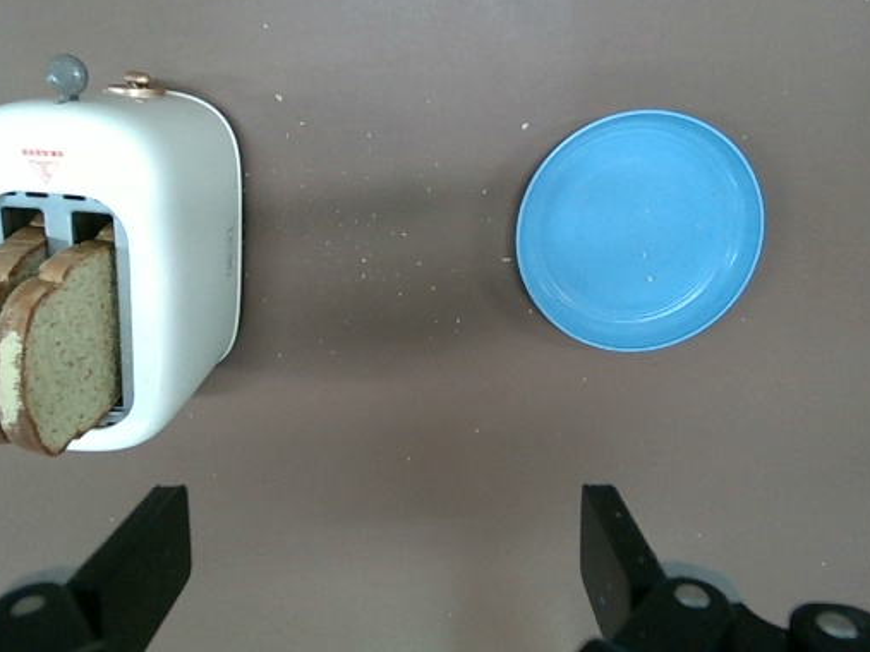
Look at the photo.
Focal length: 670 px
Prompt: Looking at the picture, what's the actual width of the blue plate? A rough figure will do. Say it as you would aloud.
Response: twenty centimetres

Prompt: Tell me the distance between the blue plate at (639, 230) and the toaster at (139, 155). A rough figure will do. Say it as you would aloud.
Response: thirty-eight centimetres

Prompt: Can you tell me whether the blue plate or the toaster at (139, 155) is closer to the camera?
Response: the toaster

